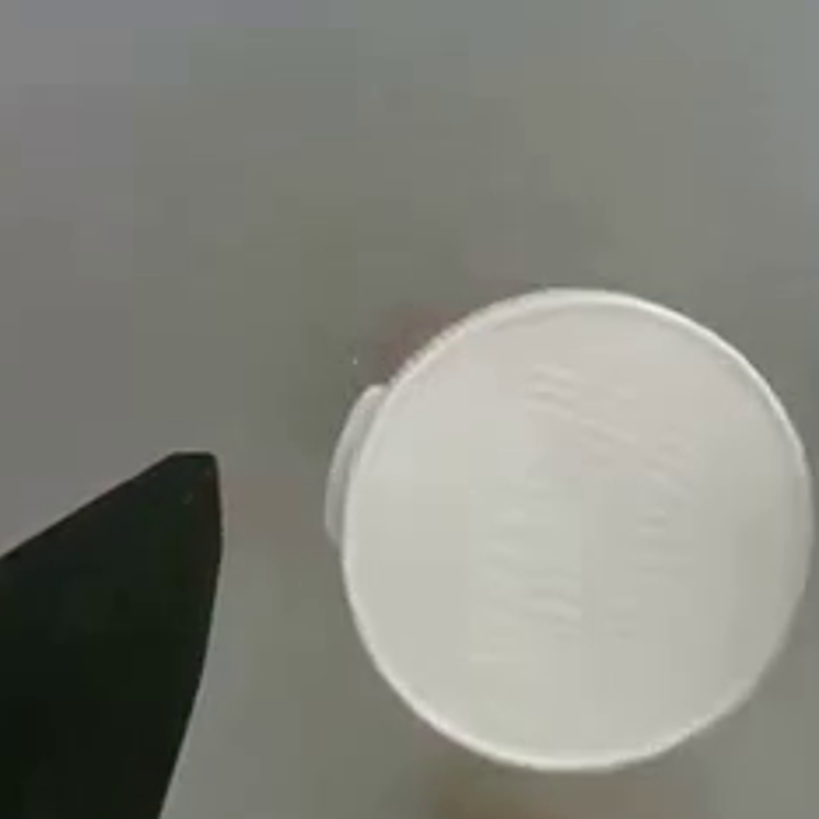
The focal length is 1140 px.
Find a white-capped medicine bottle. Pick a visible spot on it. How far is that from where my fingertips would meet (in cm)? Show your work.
Where the fingertips would meet: pixel (572, 504), depth ≈ 10.9 cm
White-capped medicine bottle: pixel (572, 523), depth ≈ 10.8 cm
Ahead = object depth − fingertip depth = 10.8 − 10.9 = -0.1 cm
Right of the fingertips ≈ 0.0 cm
Down from the fingertips ≈ 0.2 cm
Distance = √(ahead² + right² + down²) = √((-0.1)² + 0.0² + 0.2²) = 0.2 cm
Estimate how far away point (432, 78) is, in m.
0.170
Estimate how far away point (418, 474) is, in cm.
10.8
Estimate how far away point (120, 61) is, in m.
0.168
